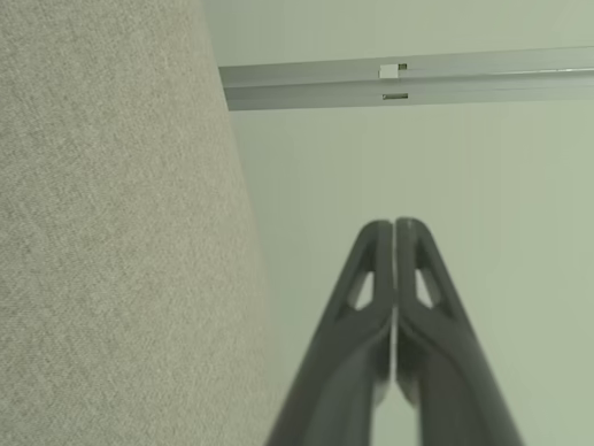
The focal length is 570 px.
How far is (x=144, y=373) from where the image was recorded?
301 mm

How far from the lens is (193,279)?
36.0cm

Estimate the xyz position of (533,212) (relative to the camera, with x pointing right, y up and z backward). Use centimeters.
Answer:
(37.2, 1.8, -83.2)

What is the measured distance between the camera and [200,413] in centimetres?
36.6

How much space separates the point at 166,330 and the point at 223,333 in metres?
0.092

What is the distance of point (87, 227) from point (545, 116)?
2.198 ft

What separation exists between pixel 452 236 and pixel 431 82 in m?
0.269

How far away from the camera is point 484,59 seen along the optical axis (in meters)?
0.694

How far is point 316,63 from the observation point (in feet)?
2.435

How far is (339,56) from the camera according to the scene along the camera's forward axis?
2.392ft

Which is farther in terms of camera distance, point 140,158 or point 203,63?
point 203,63

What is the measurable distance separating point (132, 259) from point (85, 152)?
6.1 cm

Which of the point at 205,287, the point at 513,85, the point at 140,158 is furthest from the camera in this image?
the point at 513,85

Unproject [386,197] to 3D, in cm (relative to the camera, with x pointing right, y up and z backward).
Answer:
(14.0, 4.2, -85.2)

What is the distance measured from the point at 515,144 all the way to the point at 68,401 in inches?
27.31

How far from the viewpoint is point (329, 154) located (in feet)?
2.713

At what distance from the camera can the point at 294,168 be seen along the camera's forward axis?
0.852 metres

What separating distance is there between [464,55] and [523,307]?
47.9 centimetres

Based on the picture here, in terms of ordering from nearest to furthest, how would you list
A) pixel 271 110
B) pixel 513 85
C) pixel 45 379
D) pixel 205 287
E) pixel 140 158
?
1. pixel 45 379
2. pixel 140 158
3. pixel 205 287
4. pixel 513 85
5. pixel 271 110

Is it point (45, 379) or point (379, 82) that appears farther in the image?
point (379, 82)

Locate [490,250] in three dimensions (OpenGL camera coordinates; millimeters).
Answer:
(318, -43, -884)

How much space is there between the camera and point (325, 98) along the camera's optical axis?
77.1 cm

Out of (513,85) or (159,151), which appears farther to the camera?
(513,85)
